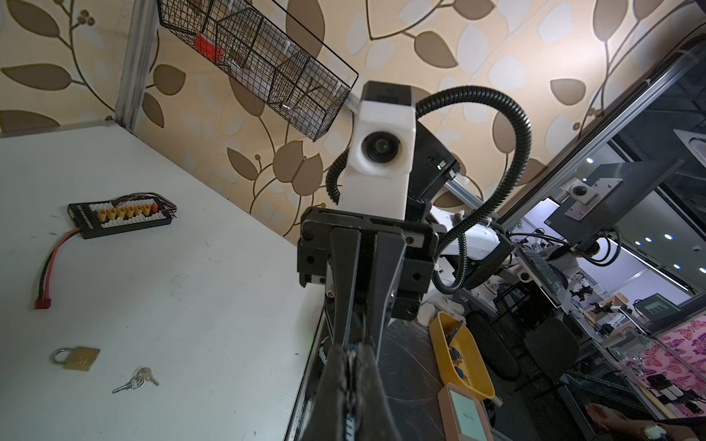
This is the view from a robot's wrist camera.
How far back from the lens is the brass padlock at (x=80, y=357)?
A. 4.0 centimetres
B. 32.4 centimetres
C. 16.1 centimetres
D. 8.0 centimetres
B
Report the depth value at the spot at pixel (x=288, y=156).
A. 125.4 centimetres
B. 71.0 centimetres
B
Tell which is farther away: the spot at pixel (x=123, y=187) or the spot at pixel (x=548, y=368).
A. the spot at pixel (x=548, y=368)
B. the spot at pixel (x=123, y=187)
A
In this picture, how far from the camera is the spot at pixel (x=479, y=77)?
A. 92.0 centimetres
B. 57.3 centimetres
B
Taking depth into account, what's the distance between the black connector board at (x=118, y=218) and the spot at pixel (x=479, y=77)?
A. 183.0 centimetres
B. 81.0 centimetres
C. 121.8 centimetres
B
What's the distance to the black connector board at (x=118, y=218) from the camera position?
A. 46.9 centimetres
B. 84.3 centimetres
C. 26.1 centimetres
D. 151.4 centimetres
A
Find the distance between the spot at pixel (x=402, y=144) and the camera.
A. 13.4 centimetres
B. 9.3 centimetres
A
